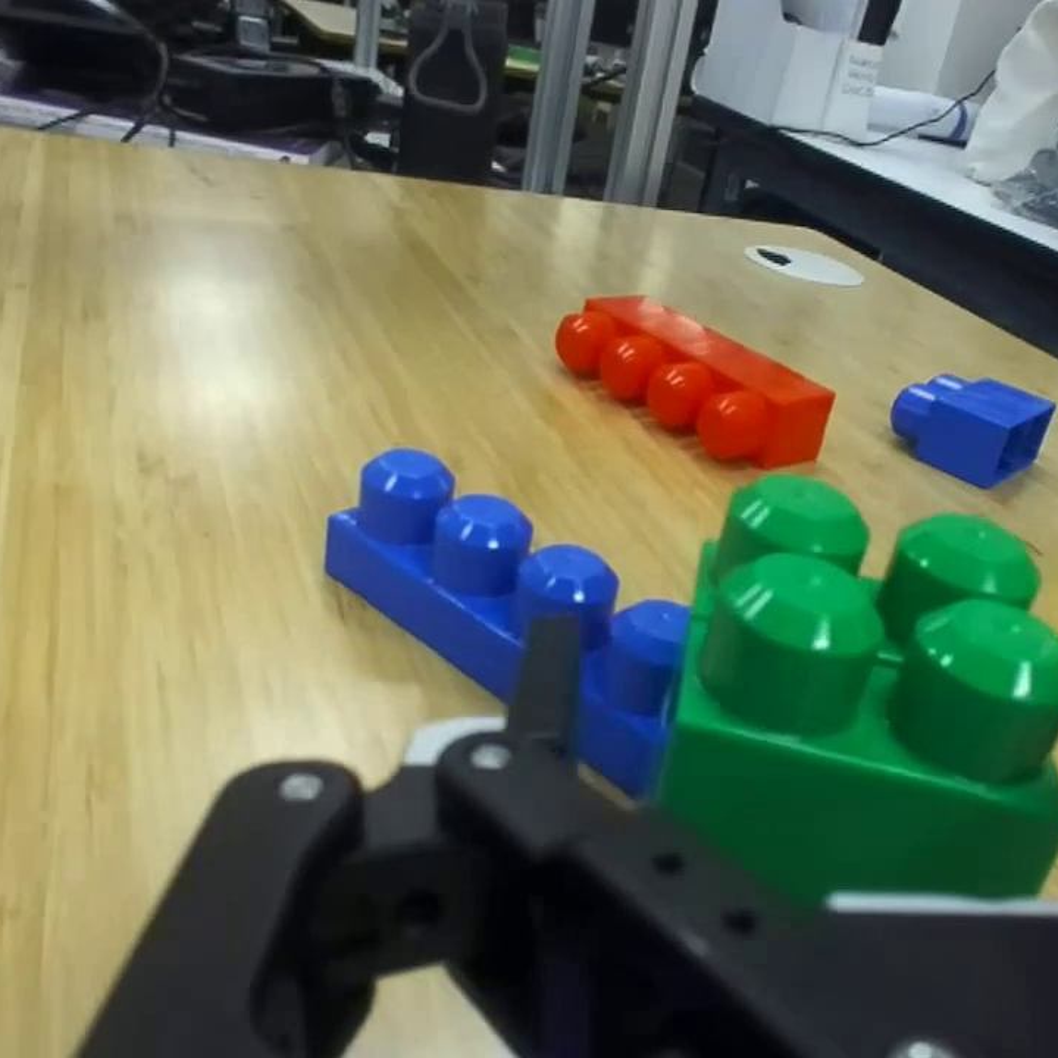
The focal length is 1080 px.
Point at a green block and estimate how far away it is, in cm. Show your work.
Location: (879, 692)
Endpoints: (682, 668), (1057, 736)
Apparent span = sqrt((1057 - 682)^2 + (736 - 668)^2) = 381 px
Actual span: about 5.9 cm
Distance = focal length * actual span / apparent span = 1080 * 5.9 / 381 = 16.7 cm
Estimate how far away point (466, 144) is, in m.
0.890
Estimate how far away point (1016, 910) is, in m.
0.098
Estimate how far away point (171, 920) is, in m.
0.089
